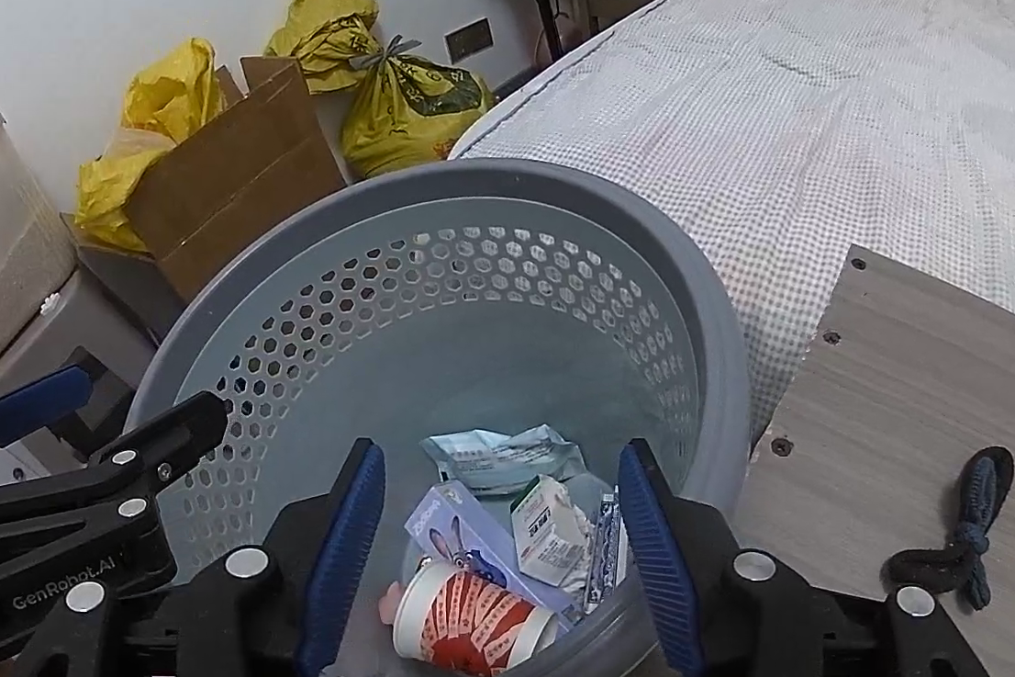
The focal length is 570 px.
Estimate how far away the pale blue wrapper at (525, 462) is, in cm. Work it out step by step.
Actual span ≈ 10.9 cm
Edges: (439, 468), (583, 459)
Apparent span = √((583 - 439)² + (468 - 459)²) = 144 px
Distance from the camera = focal length × actual span / apparent span = 570 × 10.9 / 144 = 43.1 cm
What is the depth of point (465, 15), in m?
1.425
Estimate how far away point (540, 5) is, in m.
1.337
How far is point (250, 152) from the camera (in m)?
0.859
